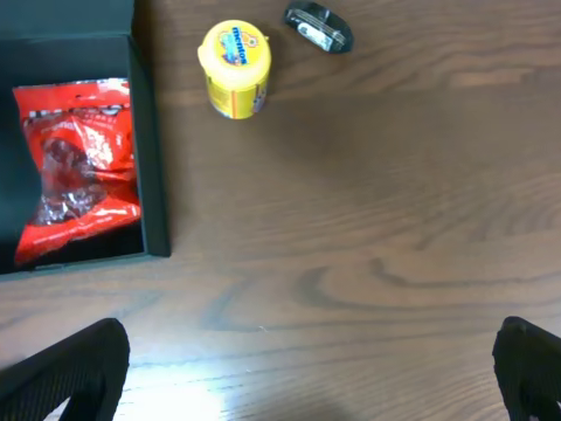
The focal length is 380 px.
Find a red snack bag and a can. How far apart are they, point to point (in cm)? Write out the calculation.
Red snack bag: pixel (76, 122), depth ≈ 31.9 cm
Can: pixel (235, 48), depth ≈ 30.3 cm
Difference in the image plane ≈ 14.9 cm
Depth difference = 31.9 - 30.3 = 1.6 cm
Distance = √(difference in the image plane² + depth difference²) = √(14.9² + 1.6²) = 15.0 cm
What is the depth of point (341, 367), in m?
0.37
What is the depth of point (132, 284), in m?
0.35
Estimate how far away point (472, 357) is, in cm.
39.5
